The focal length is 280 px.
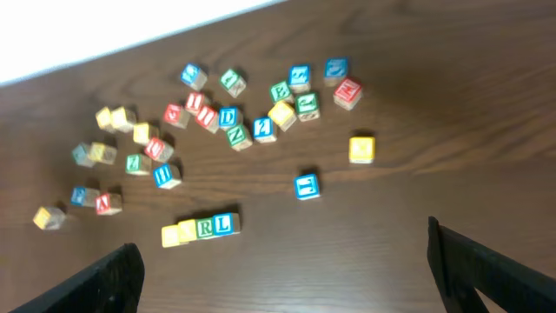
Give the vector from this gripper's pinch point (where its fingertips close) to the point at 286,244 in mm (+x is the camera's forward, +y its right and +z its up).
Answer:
(322, 16, -97)

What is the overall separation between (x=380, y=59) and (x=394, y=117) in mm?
100

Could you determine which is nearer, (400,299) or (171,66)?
(400,299)

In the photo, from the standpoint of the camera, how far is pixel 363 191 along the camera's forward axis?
406 mm

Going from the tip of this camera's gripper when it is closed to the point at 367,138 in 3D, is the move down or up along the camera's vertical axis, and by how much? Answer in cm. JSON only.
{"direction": "up", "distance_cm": 5.8}

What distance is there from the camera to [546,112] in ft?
1.209

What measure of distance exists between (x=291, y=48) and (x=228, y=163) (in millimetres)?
228

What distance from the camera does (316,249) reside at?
404 mm

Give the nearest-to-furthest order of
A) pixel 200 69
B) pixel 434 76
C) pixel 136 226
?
pixel 434 76 < pixel 136 226 < pixel 200 69

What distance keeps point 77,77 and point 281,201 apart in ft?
1.781

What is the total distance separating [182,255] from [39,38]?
52.4 centimetres

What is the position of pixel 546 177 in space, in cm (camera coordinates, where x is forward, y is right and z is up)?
(35.2, 34.2, -2.8)

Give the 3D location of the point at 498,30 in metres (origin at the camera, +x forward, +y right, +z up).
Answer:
(0.409, 0.326, 0.182)

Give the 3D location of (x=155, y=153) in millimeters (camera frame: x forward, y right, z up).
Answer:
(480, -205, 3)

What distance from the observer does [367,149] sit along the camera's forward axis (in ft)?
1.274

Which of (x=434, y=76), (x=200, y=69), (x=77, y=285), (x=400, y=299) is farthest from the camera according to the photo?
(x=200, y=69)

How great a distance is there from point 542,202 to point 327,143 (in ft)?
0.908

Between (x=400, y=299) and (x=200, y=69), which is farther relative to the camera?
(x=200, y=69)

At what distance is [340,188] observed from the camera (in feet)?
1.363

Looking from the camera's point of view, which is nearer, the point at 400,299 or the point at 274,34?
the point at 400,299

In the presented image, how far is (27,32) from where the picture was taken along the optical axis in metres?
0.546

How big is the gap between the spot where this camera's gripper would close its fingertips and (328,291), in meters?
0.338

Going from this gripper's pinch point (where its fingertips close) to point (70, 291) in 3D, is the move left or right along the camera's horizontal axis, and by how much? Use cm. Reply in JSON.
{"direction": "left", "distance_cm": 4.6}

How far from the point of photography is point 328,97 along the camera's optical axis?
0.453m

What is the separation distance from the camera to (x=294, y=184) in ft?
1.425

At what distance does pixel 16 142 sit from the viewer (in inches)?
24.59

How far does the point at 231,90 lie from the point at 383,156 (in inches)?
10.47
